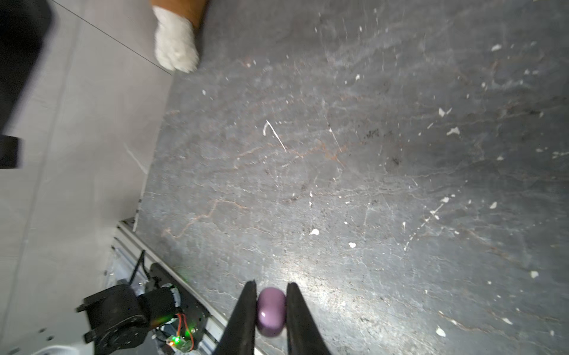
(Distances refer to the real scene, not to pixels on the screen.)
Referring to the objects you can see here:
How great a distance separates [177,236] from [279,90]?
0.36 metres

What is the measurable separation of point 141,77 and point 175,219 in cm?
38.1

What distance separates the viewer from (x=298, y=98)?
32.6cm

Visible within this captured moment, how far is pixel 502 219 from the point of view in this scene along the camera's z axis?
0.20 m

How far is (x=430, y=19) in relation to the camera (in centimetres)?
24.5

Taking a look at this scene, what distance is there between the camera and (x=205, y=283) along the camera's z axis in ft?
1.26

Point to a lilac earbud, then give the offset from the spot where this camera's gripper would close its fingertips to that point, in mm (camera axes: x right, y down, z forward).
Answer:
(270, 310), offset (-2, -1, -15)

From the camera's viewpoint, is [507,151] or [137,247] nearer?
[507,151]

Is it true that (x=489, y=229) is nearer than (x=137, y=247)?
Yes

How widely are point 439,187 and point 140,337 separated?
49.4 centimetres

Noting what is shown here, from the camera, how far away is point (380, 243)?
0.807 feet

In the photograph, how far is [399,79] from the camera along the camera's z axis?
255mm

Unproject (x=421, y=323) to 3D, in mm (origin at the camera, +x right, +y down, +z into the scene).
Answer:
(162, 150, 218)

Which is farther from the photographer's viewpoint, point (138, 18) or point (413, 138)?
point (138, 18)

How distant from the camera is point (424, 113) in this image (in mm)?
237

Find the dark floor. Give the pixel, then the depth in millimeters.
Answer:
(369, 154), 263 millimeters

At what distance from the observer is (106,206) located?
0.55 metres

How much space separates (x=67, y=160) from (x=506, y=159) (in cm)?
76.5

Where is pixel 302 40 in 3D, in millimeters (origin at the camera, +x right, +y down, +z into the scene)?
(47, -216, 334)
